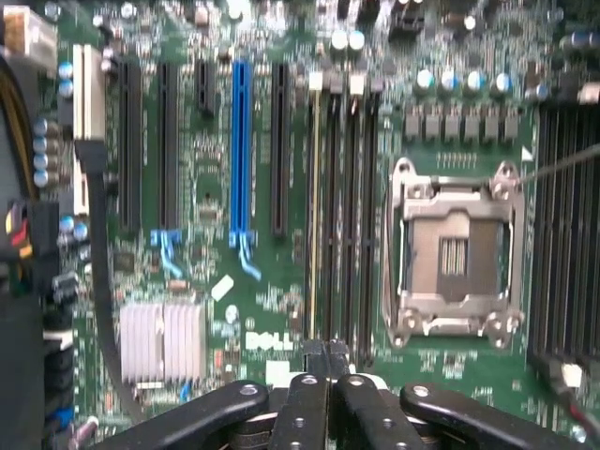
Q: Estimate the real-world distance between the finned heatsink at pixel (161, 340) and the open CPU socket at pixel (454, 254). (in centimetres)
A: I'd say 16.5 centimetres.
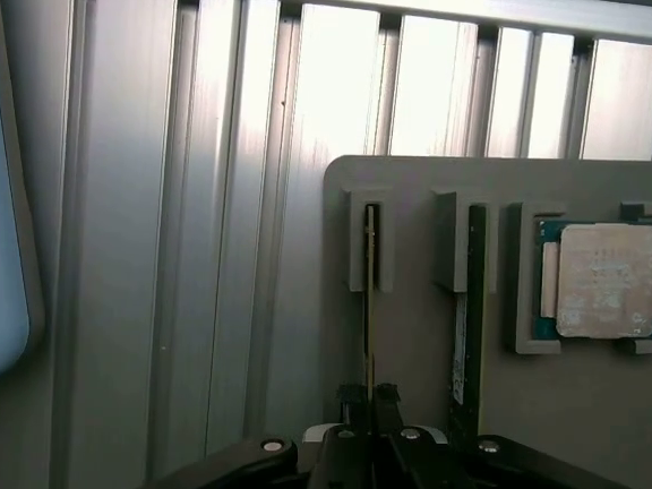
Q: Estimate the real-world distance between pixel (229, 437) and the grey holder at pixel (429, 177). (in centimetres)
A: I'd say 13.5 centimetres.
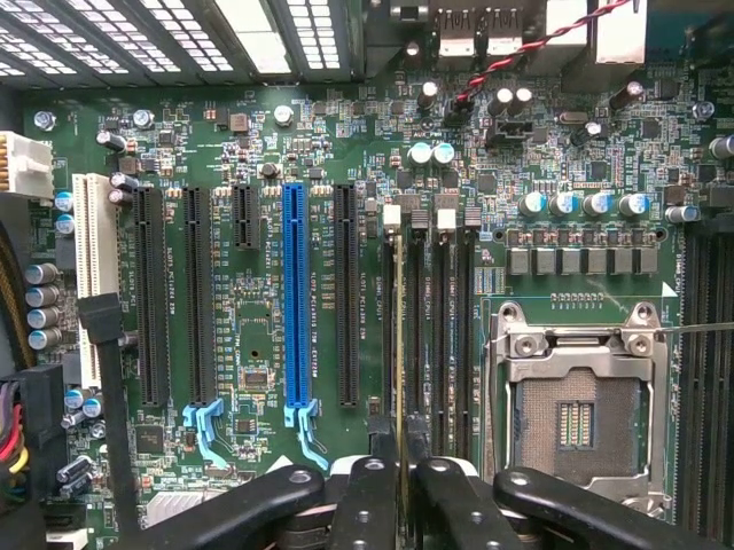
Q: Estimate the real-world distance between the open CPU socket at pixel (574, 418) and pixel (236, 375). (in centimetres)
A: I'd say 14.4 centimetres.
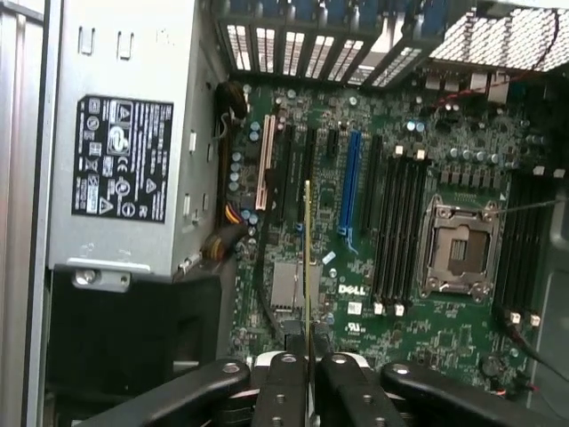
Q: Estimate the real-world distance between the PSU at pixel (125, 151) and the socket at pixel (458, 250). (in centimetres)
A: I'd say 31.0 centimetres.
